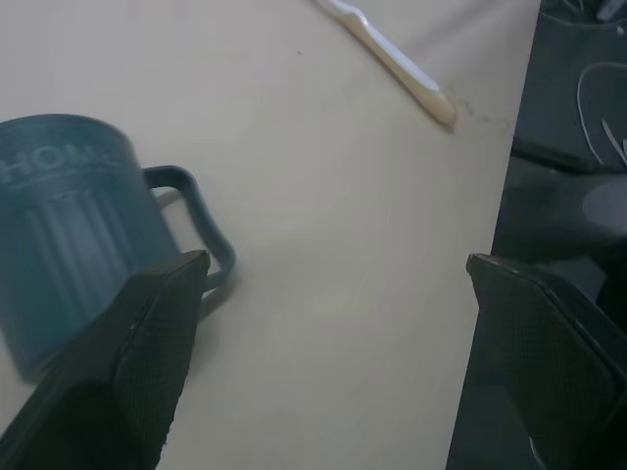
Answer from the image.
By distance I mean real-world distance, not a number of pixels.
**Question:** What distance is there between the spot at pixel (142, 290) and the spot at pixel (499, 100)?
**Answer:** 10.8 in

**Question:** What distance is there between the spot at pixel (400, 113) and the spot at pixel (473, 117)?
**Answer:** 2.0 in

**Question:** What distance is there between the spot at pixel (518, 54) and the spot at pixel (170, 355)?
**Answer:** 12.6 in

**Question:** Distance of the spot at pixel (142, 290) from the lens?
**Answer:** 2.8 in

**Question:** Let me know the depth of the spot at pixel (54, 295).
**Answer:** 5.1 in

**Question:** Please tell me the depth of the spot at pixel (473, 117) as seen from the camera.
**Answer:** 10.3 in

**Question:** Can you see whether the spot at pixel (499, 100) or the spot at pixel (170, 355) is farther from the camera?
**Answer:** the spot at pixel (499, 100)

